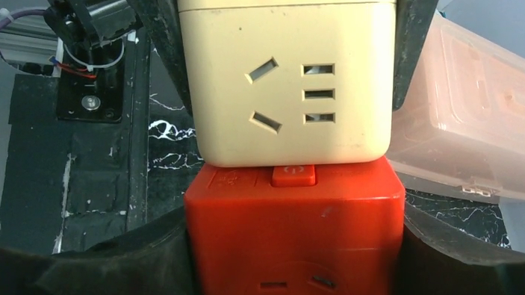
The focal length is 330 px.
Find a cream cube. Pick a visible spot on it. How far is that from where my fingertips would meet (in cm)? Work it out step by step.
Where the fingertips would meet: pixel (298, 185), depth ≈ 14.9 cm
Cream cube: pixel (284, 66), depth ≈ 8.1 cm
Ahead = object depth - fingertip depth = 8.1 - 14.9 = -6.8 cm
Right of the fingertips ≈ -0.3 cm
Down from the fingertips ≈ -3.8 cm
Straight-line distance = sqrt(ahead^2 + right^2 + down^2) = sqrt((-6.8)^2 + (-0.3)^2 + (-3.8)^2) = 7.8 cm
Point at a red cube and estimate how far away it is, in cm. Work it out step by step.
Location: (293, 237)
Edges: (190, 238), (402, 238)
Apparent span = 402 - 190 = 212 px
Real span ≈ 5.6 cm
Distance = focal length * real span / apparent span = 330 * 5.6 / 212 = 8.7 cm
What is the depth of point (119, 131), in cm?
41.4
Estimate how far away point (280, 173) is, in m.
0.087
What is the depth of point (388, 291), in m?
0.092
